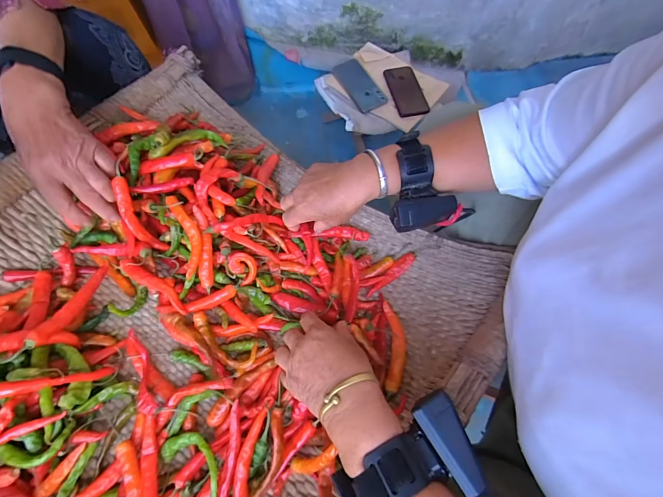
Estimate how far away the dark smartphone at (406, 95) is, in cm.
78.3
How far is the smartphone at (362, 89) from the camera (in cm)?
78.9
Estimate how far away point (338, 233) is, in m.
0.431
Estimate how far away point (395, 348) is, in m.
0.368
